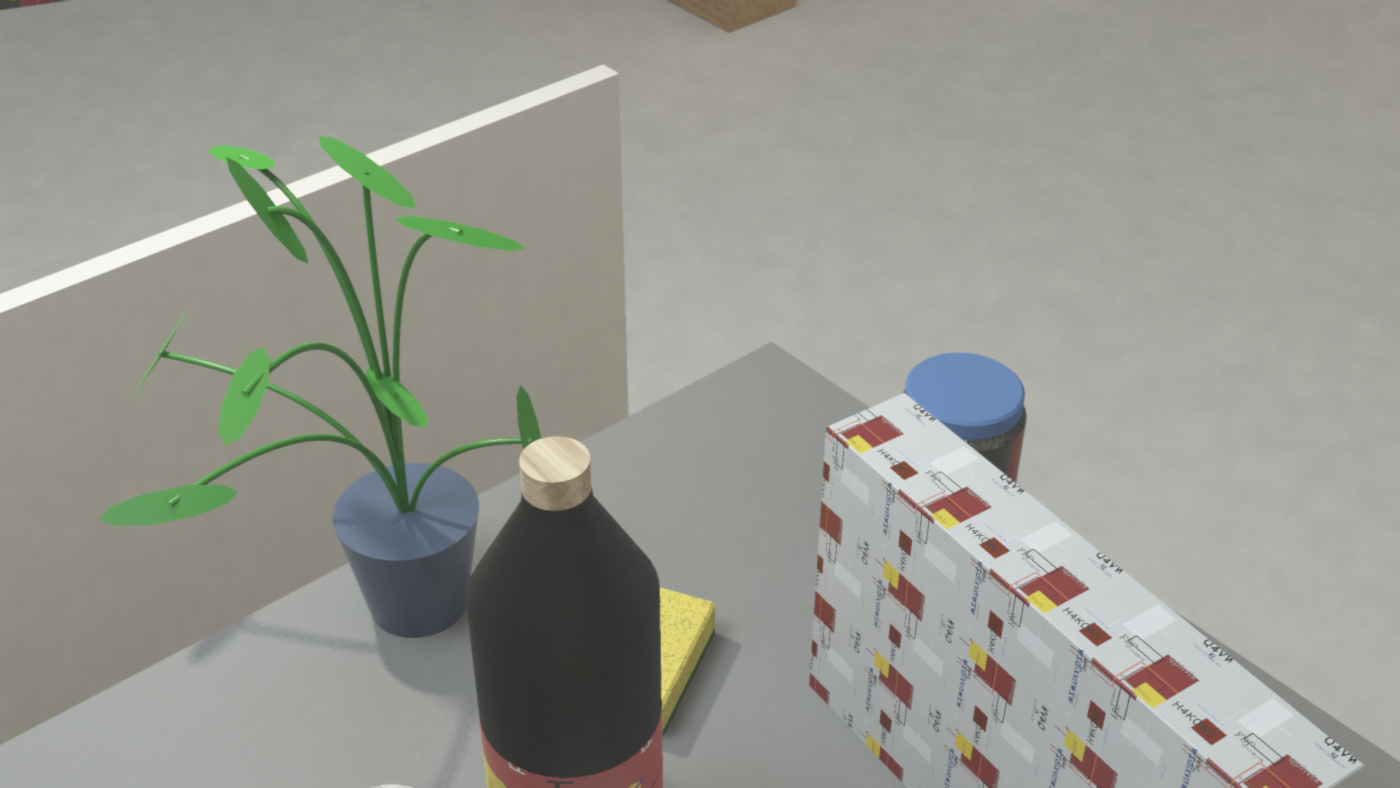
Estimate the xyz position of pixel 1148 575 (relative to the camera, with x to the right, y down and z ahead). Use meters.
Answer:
(0.539, 0.218, 2.015)

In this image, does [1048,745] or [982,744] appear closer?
[1048,745]

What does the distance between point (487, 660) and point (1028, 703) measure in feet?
0.885

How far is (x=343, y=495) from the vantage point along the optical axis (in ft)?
3.407

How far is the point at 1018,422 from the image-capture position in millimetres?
1063

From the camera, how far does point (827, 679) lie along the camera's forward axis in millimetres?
999

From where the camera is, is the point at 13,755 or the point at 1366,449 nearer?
the point at 13,755

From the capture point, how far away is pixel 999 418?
1.042 metres

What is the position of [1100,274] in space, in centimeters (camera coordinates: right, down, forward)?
(60.3, -18.0, 252.0)

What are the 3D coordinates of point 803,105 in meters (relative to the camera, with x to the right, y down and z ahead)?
(0.181, -0.505, 2.929)

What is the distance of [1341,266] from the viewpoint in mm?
2540

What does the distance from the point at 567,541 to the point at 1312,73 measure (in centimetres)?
267.1

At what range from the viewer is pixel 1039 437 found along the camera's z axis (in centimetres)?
221.8

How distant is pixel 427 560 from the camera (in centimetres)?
99.9

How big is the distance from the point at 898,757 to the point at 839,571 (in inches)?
4.53

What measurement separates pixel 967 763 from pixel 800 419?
383 mm

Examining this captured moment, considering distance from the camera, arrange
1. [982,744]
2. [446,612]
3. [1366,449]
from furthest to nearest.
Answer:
[1366,449]
[446,612]
[982,744]

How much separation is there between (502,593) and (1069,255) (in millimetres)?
1966

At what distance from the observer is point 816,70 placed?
303.2 cm

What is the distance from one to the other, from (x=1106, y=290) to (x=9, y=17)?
83.39 inches

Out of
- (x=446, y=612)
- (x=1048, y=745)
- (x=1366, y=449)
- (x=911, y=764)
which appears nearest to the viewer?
(x=1048, y=745)

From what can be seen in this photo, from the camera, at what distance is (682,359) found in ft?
7.707

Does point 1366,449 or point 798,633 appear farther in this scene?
point 1366,449
